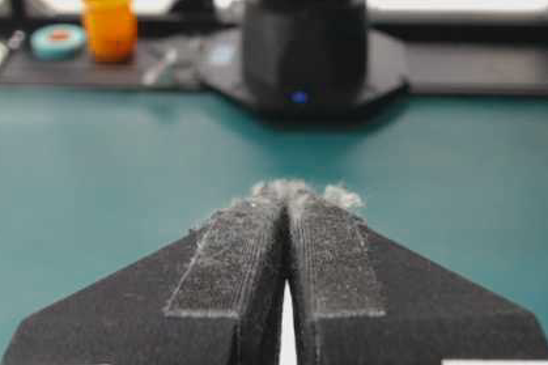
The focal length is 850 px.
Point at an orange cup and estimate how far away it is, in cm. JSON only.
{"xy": [110, 24], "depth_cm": 91.3}
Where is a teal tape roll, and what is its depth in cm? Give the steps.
Position in the image: (58, 42)
Edges: (29, 41), (85, 41)
Apparent size = 85 - 29 = 56 px
True size ≈ 6.2 cm
Depth = focal length · true size / apparent size = 850 · 6.2 / 56 = 94.1 cm
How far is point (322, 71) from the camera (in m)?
0.808
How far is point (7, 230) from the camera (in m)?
0.651
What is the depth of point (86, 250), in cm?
63.1
